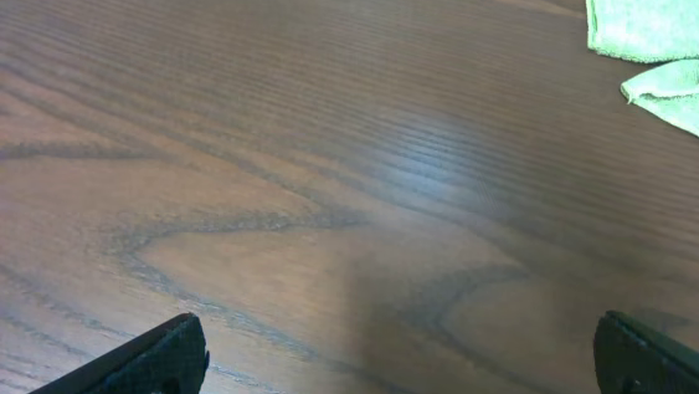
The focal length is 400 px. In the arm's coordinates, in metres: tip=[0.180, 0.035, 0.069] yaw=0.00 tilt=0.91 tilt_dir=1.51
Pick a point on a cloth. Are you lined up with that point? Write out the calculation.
Cloth: at (695, 49)
Going straight down, the gripper lands at: (378, 369)
Error right in the picture ~ 0.195 m
Error up in the picture ~ 0.186 m
Picture right, in the arm's axes = (cos(yaw), sin(yaw)) = (cos(0.00), sin(0.00)) = (1.000, 0.000)
Picture up, in the arm's axes = (-sin(yaw), cos(yaw)) = (0.000, 1.000)
Move = error right * picture right + error up * picture up = 0.195 * (1.000, 0.000) + 0.186 * (0.000, 1.000) = (0.195, 0.186) m
Goal = tip + move = (0.180, 0.035) + (0.195, 0.186) = (0.375, 0.221) m
Distance to move = sqrt(0.195**2 + 0.186**2) = 0.269 m
Lined up (within 0.02 m)? 0.269 >= 0.02, so no
